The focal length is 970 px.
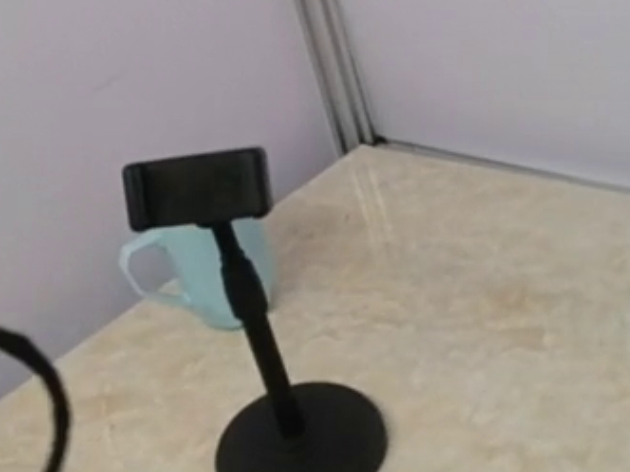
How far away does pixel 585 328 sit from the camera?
659 mm

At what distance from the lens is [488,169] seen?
884 mm

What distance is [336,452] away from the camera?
601 millimetres

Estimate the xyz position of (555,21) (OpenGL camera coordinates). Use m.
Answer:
(0.203, 0.178, -0.792)

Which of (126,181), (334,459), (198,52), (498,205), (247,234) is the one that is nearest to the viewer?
(126,181)

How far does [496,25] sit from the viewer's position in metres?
0.838

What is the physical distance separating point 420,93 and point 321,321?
0.307 metres

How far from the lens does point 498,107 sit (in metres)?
0.891

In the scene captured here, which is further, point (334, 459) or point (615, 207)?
point (615, 207)

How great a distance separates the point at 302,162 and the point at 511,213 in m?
0.277

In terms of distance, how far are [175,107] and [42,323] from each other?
0.233 m

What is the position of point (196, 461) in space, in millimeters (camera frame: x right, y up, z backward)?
(-79, -153, -646)

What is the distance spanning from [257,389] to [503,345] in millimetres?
178

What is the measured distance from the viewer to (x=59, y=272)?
837 millimetres

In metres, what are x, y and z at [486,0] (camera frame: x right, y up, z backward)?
(0.152, 0.205, -0.831)

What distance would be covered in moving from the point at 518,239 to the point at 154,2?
1.254 ft

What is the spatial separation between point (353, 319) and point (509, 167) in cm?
25.1

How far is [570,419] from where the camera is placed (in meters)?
0.591

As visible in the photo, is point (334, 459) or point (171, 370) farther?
point (171, 370)

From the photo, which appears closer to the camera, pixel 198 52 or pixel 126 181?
pixel 126 181

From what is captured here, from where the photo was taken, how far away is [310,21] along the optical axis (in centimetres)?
97.3

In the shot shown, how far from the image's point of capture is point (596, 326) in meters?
0.658

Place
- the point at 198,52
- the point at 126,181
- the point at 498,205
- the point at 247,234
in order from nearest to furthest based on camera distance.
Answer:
the point at 126,181 → the point at 247,234 → the point at 498,205 → the point at 198,52
